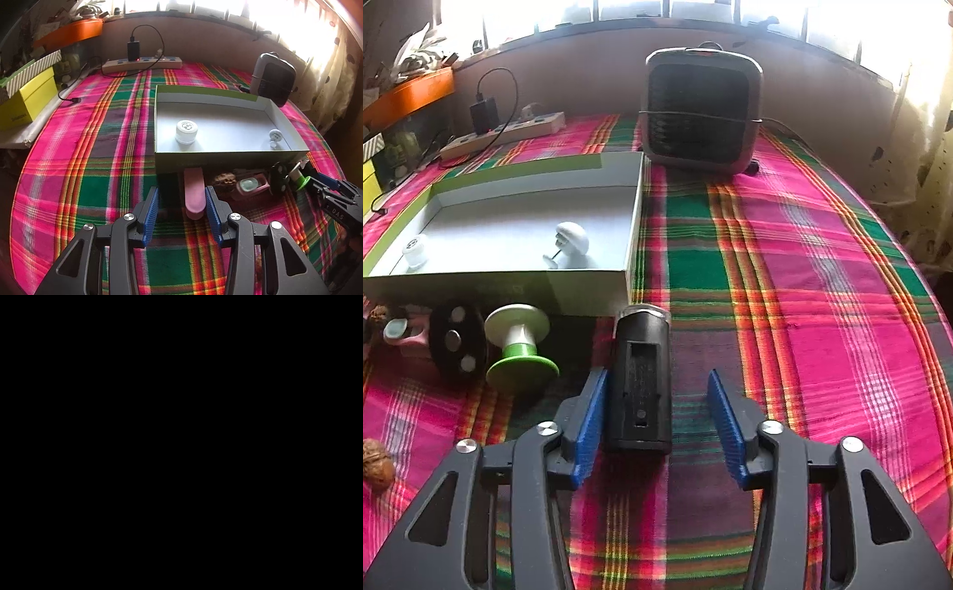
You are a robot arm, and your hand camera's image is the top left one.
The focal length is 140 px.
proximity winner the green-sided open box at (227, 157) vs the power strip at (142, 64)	the green-sided open box
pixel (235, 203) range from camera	136 mm
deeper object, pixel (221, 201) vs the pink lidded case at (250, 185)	the pink lidded case at (250, 185)
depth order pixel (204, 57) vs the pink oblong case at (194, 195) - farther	pixel (204, 57)
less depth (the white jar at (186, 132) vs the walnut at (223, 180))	the walnut
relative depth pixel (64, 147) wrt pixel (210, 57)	-323 mm
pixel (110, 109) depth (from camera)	214 mm
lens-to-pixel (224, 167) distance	151 mm
